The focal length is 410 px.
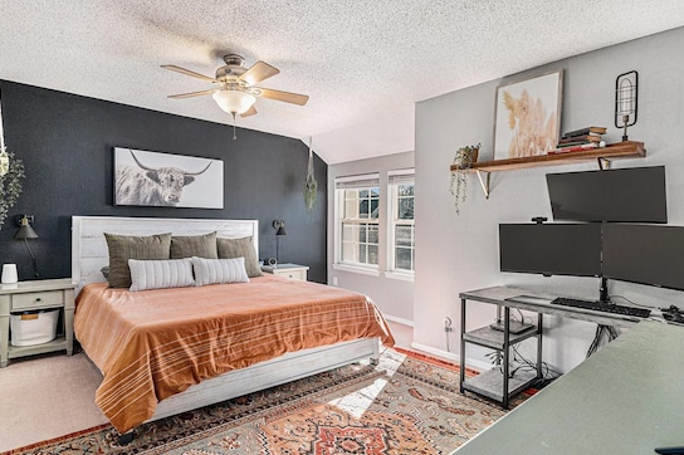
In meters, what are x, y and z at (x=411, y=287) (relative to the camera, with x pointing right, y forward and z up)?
(0.86, 5.11, -0.75)

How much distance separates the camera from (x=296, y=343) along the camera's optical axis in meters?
2.95

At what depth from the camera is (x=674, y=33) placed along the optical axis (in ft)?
8.83

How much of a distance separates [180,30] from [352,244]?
3948 mm

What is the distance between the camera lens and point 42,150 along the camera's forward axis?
3.76 metres

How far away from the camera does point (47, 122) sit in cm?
379

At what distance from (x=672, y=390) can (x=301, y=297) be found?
2576mm

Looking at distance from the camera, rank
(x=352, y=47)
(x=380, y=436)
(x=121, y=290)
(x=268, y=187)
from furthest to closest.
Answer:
(x=268, y=187) > (x=121, y=290) > (x=352, y=47) > (x=380, y=436)

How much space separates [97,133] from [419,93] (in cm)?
326

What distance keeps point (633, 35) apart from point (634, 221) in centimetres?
121

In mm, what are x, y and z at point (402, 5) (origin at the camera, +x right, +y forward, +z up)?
(345, 2399, 1271)

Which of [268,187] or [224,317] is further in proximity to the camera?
[268,187]

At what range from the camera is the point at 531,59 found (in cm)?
315

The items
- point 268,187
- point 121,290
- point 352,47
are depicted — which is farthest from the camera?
point 268,187

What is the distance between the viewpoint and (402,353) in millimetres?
3907

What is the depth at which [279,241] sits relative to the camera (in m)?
5.70

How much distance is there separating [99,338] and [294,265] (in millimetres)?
2885

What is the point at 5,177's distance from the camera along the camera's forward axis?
11.6 feet

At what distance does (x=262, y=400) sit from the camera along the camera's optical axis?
281 cm

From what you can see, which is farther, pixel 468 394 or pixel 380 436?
pixel 468 394

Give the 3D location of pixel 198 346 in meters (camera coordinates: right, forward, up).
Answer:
(-0.89, 2.45, -0.74)

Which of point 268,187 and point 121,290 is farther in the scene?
point 268,187

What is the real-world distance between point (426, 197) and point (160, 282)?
263 cm
